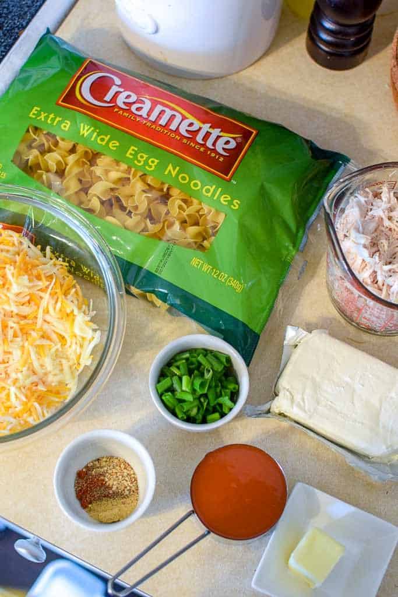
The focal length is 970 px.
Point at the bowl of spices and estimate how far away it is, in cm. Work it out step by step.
Location: (104, 480)
Edges: (69, 518), (141, 443)
Apparent size = sqrt((141 - 69)^2 + (518 - 443)^2) = 104 px
True size ≈ 7.8 cm
Distance from the camera = focal length * true size / apparent size = 970 * 7.8 / 104 = 72.8 cm
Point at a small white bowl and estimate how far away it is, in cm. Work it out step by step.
Location: (93, 452)
Edges: (56, 495), (148, 453)
Apparent size = sqrt((148 - 56)^2 + (495 - 453)^2) = 101 px
True size ≈ 7.6 cm
Distance from the camera = focal length * true size / apparent size = 970 * 7.6 / 101 = 73.0 cm
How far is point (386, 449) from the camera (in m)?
0.727
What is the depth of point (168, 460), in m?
0.754
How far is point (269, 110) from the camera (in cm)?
87.1
